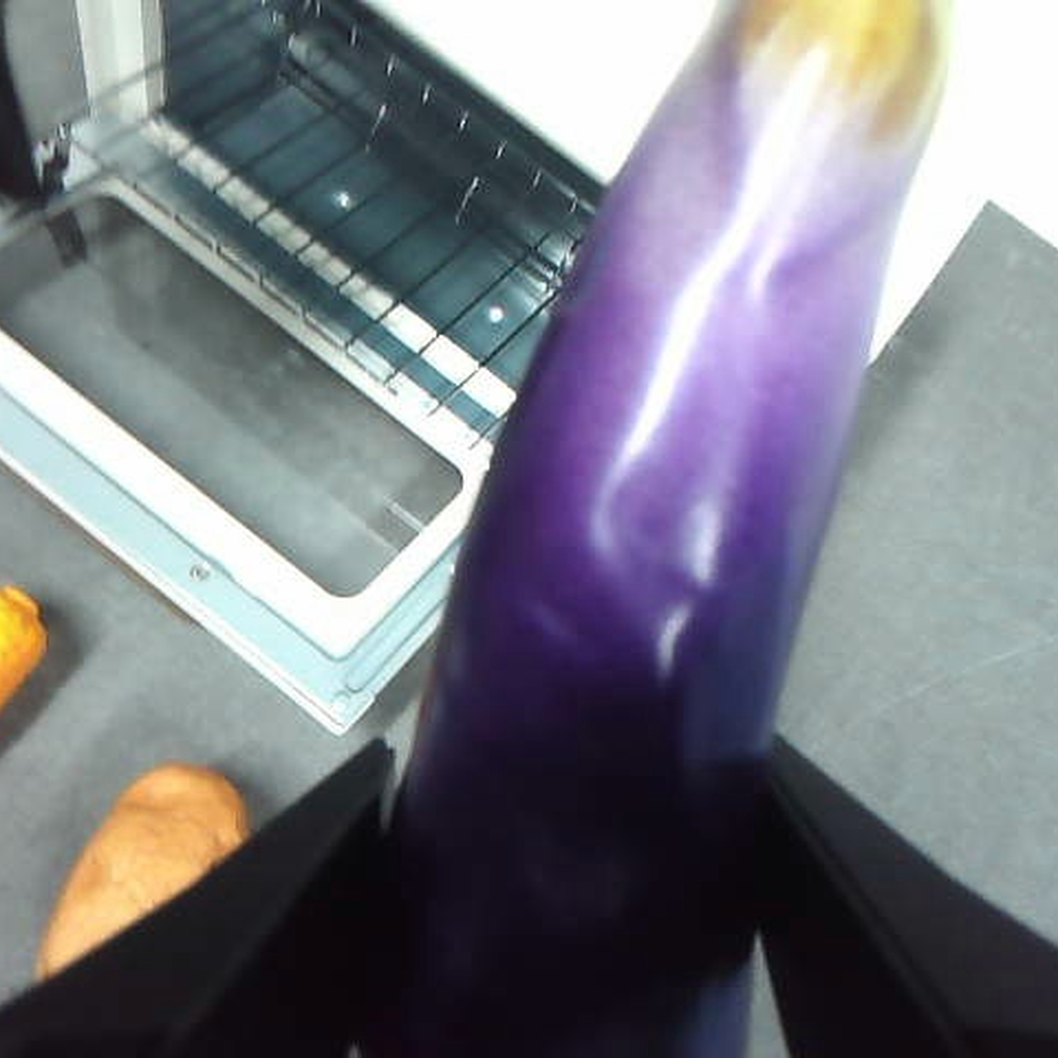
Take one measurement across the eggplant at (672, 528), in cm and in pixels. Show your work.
Physical size: about 3.2 cm
Opposite edges: (481, 489), (815, 557)
Size in the image = sqrt((815 - 481)^2 + (557 - 489)^2) = 341 px
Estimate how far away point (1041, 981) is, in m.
0.07
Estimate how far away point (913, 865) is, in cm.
8.7
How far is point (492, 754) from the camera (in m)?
0.09
